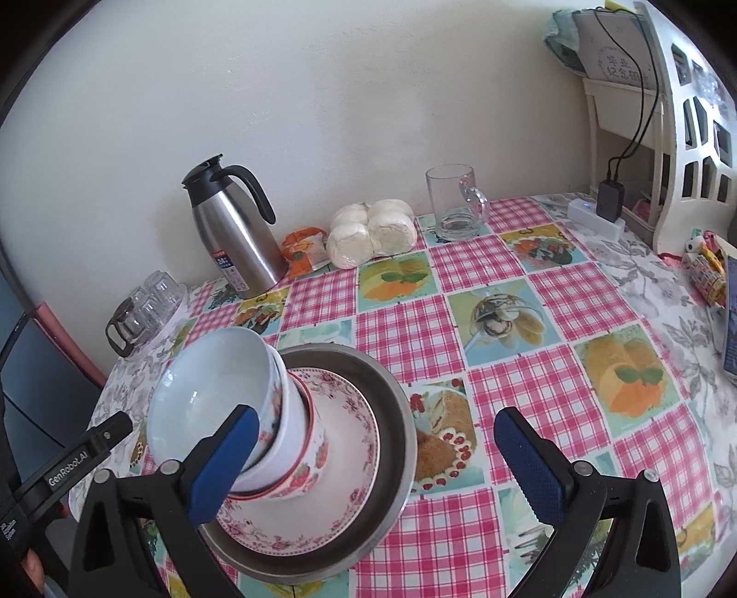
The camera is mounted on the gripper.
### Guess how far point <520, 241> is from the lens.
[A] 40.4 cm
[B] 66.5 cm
[A] 40.4 cm

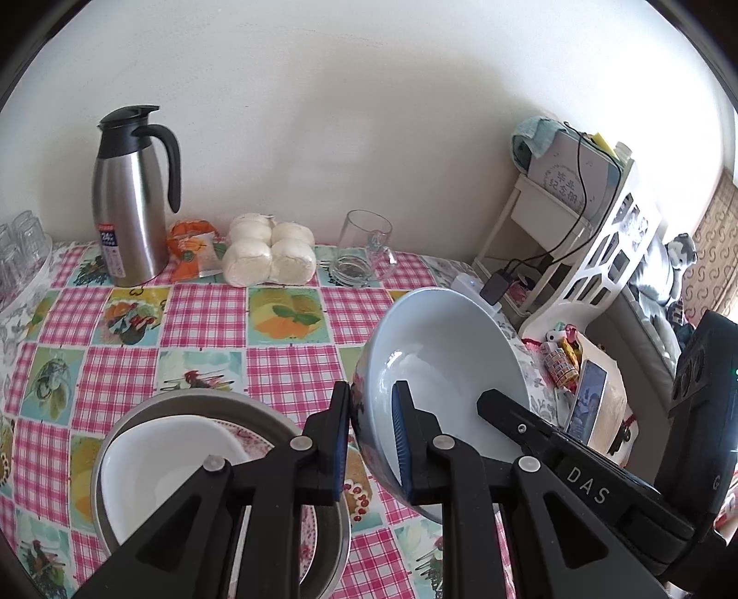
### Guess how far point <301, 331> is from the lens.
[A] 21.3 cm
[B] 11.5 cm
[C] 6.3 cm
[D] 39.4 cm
[D] 39.4 cm

